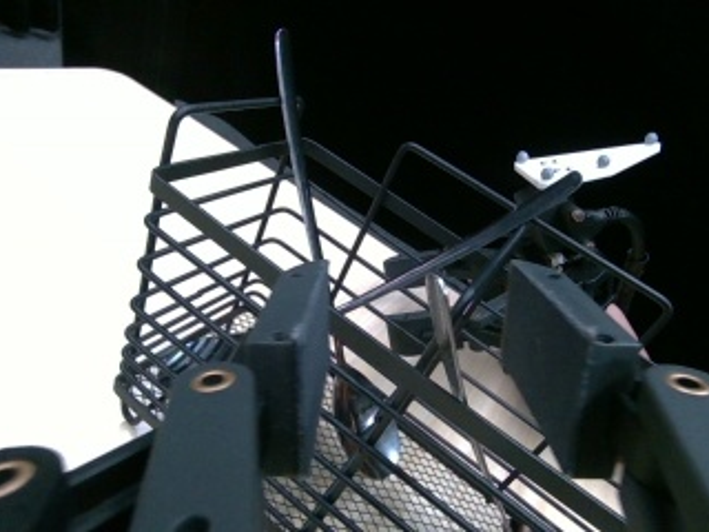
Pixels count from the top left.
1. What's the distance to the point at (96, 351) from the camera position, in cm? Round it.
The point at (96, 351) sits about 24 cm away.
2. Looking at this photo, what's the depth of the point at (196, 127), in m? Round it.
Looks like 0.47 m.
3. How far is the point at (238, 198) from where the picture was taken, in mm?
Roughly 393 mm from the viewpoint.
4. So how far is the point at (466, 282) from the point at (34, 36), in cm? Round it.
My estimate is 256 cm.
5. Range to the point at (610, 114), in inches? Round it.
Maybe 40 in.
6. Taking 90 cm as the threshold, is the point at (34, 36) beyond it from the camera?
Yes.
